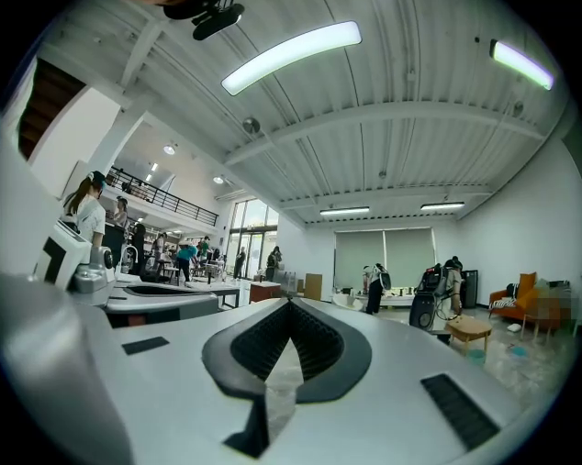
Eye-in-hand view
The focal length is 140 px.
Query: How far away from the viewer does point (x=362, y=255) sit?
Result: Looks like 4.59 meters.
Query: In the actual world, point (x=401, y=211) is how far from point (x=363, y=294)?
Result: I'd say 3.00 meters.
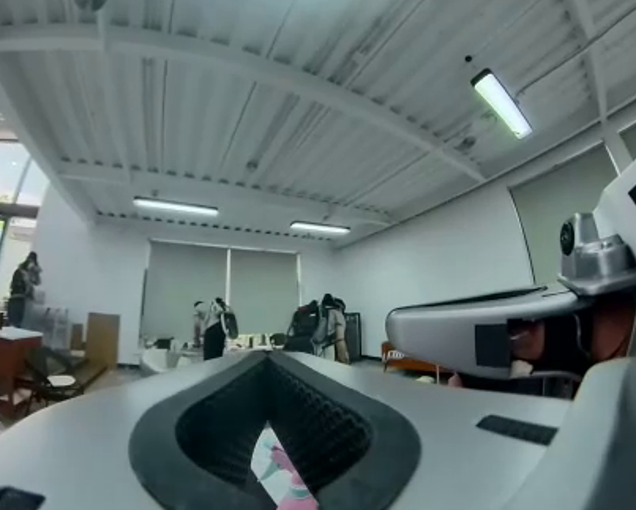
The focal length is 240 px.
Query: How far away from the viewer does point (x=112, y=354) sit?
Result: Looks like 3.24 meters.
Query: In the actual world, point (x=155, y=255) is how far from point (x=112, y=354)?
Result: I'd say 2.15 meters.
